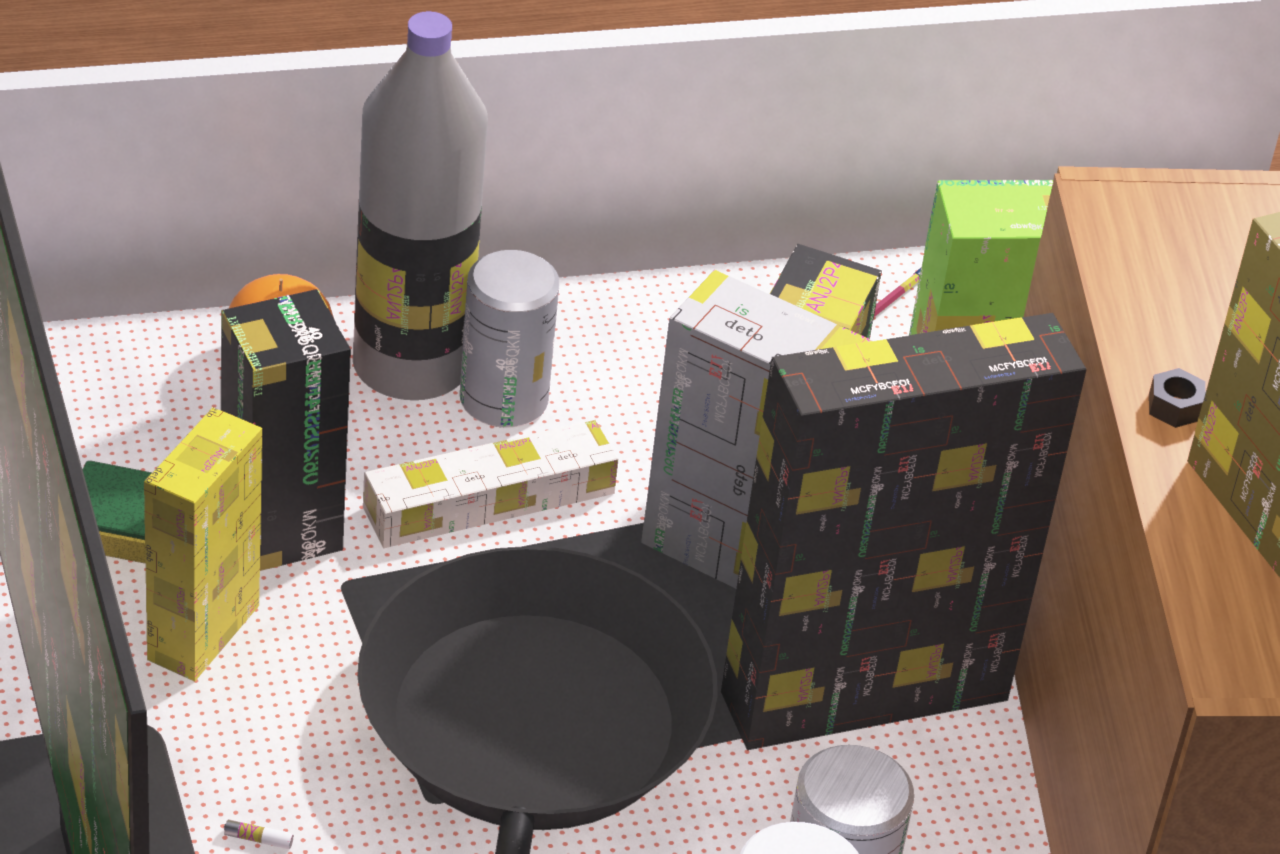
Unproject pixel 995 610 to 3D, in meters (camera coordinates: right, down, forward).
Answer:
(0.237, 0.122, 2.301)

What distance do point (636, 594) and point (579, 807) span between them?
0.568 feet

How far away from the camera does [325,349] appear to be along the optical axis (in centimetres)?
229.1

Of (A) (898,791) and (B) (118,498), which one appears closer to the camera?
(A) (898,791)

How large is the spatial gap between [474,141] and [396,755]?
1.461 feet

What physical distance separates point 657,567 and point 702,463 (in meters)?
0.104

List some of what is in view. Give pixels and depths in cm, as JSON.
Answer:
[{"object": "nut", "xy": [1180, 389], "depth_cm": 213.6}, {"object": "battery", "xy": [258, 834], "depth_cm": 222.2}]

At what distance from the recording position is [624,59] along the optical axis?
2594 mm

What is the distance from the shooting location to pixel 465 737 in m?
2.304

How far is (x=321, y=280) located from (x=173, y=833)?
59.7 centimetres

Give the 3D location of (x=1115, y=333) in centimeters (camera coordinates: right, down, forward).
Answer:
(30.0, -5.9, 218.0)

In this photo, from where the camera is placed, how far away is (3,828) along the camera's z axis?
220.7cm

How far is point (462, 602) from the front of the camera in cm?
237.2

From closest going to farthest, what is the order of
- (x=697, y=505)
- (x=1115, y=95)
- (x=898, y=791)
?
(x=898, y=791) → (x=697, y=505) → (x=1115, y=95)

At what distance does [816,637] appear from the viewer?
2261 mm

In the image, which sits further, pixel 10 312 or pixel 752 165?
pixel 752 165

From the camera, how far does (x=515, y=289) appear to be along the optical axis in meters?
2.458

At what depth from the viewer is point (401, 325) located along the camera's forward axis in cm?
249.4
